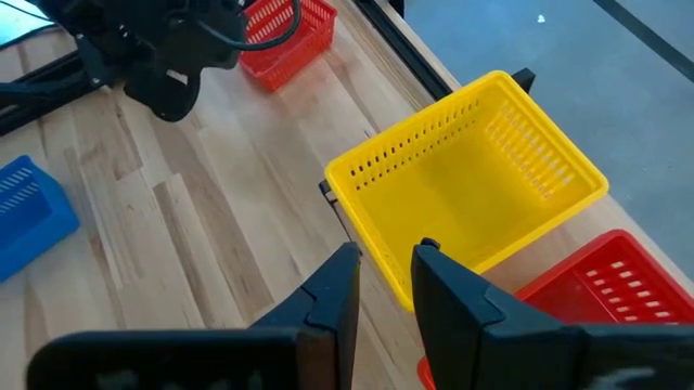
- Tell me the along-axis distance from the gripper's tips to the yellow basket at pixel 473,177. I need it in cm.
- 19.5 centimetres from the fingertips.
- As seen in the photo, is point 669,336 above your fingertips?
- No.
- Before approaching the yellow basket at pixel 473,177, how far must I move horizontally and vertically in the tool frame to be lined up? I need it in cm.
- The gripper should go 9.3 centimetres to the right and 3.5 centimetres down.
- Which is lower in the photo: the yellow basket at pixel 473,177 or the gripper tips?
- In the photo, the gripper tips appear lower than the yellow basket at pixel 473,177.
